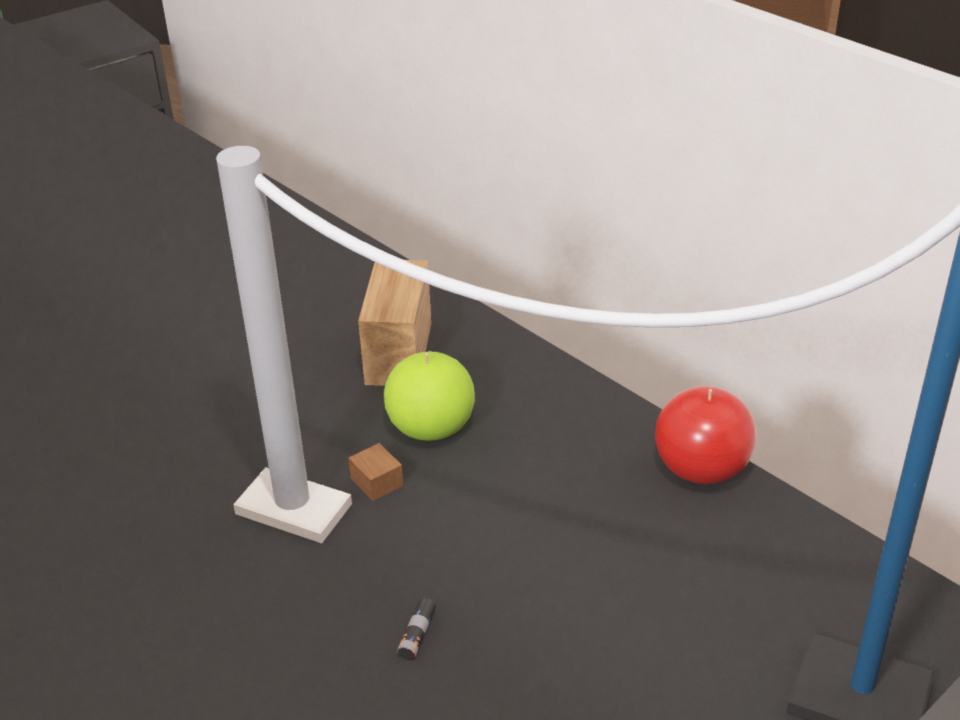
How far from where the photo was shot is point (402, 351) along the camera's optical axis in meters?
1.195

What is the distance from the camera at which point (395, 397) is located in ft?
3.682

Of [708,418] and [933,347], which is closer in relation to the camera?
[933,347]

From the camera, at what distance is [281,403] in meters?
1.003

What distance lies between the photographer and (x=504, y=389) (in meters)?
1.214

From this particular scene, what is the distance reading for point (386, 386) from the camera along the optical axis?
1.139m

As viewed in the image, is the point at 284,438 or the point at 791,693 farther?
the point at 284,438

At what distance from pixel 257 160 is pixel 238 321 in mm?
449

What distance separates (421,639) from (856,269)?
0.703 meters

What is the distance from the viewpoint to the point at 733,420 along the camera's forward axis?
1063mm

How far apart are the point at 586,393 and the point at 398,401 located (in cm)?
19.1

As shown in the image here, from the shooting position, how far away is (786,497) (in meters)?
1.092

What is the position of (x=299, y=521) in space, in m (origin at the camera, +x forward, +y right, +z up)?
(1.062, -0.148, -0.133)

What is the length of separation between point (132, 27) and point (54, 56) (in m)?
0.505

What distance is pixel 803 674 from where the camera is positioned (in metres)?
0.928

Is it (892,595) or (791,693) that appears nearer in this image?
(892,595)

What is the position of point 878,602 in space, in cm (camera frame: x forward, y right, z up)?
(85.8, 26.4, -16.1)

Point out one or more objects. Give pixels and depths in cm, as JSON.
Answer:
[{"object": "block", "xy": [376, 471], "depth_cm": 109.4}]
